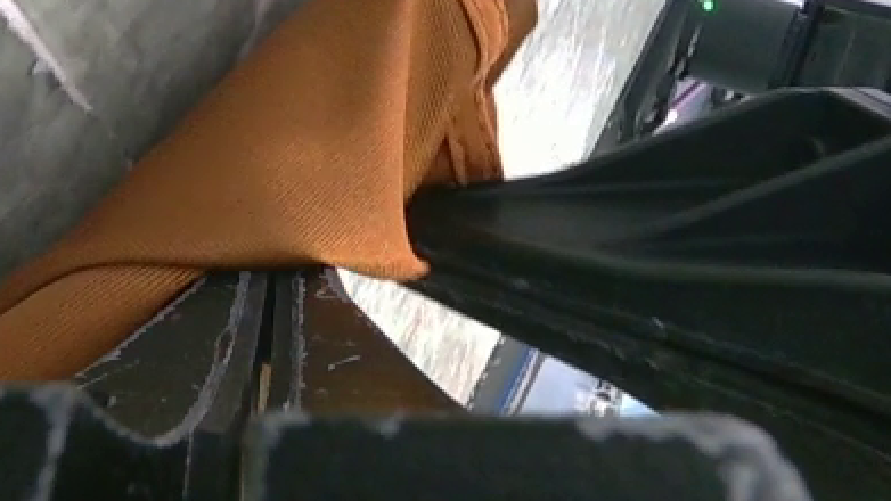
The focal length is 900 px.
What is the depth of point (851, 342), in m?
0.11
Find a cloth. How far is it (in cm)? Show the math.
Location: (358, 108)
Edges: (216, 90), (393, 279)
Size in pixels = √((393 − 216)² + (279 − 90)²) = 259 px
Physical size ≈ 3.8 cm
Depth = focal length × physical size ÷ size in pixels = 900 × 3.8 ÷ 259 = 13.2 cm
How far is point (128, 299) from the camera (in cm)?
11.6
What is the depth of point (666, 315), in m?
0.12
